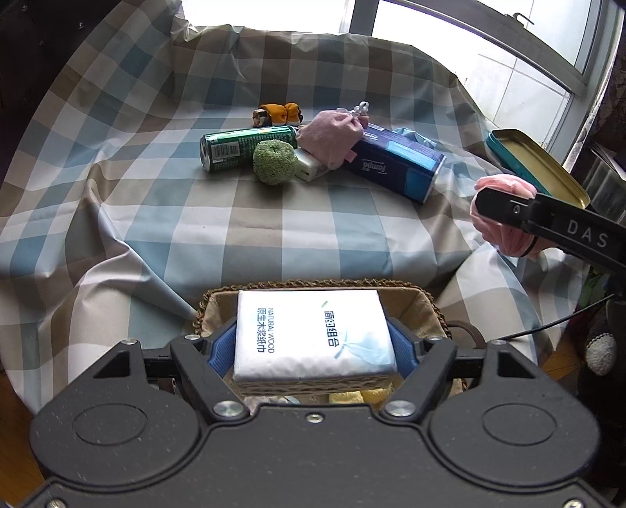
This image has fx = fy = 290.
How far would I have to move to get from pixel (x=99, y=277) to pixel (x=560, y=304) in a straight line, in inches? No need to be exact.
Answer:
27in.
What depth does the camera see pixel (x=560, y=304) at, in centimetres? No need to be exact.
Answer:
41cm.
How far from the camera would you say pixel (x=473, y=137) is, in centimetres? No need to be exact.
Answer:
61cm.
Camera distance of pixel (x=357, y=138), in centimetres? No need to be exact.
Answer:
38cm.
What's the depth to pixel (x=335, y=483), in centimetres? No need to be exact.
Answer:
4cm.
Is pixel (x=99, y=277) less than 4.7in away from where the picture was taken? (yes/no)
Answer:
No.
